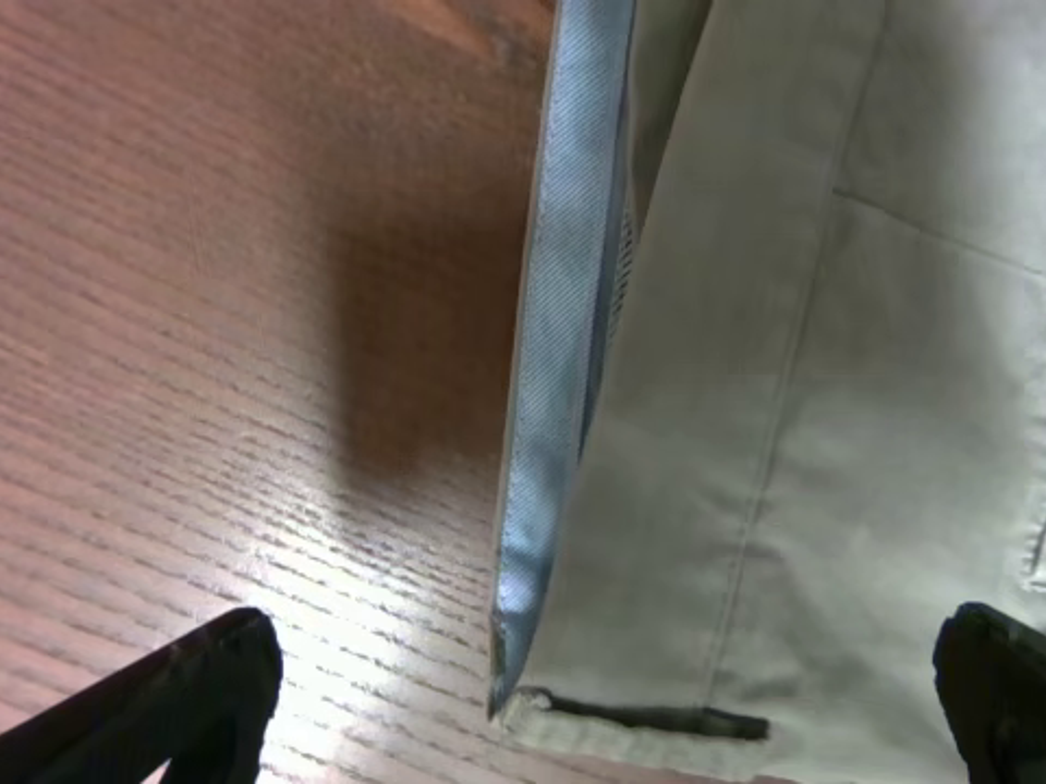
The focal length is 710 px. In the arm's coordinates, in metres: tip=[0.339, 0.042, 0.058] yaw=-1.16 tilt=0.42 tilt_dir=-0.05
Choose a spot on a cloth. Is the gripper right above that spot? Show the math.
Cloth: pixel (951, 390)
Spot straight below the gripper: (550, 517)
Offset right in the picture ≈ 0.099 m
Offset up in the picture ≈ 0.028 m
Picture right, in the arm's axes = (cos(yaw), sin(yaw)) = (cos(-1.16), sin(-1.16)) = (0.399, -0.917)
Picture up, in the arm's axes = (-sin(yaw), cos(yaw)) = (0.917, 0.399)
Move = offset right * picture right + offset up * picture up = 0.099 * (0.399, -0.917) + 0.028 * (0.917, 0.399) = (0.065, -0.080) m
New position = tip + move = (0.339, 0.042) + (0.065, -0.080) = (0.404, -0.038) m
Length of the move = sqrt(0.065^2 + (-0.080)^2) = 0.103 m
Lined up (within 0.02 m)? 0.103 >= 0.02, so no
